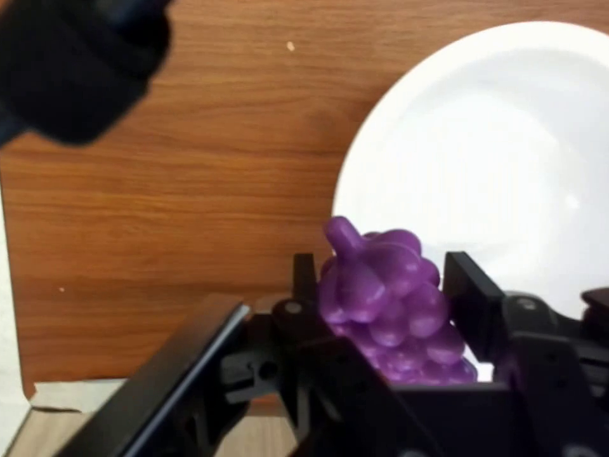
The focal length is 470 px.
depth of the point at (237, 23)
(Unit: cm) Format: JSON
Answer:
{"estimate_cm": 28.8}
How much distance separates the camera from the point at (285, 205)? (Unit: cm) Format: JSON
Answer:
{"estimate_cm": 32.1}
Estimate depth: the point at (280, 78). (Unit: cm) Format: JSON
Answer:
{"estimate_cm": 29.8}
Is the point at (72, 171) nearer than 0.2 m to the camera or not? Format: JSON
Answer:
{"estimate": false}
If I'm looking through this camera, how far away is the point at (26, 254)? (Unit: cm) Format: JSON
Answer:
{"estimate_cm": 31.6}
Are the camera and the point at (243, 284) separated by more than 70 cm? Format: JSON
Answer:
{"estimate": false}
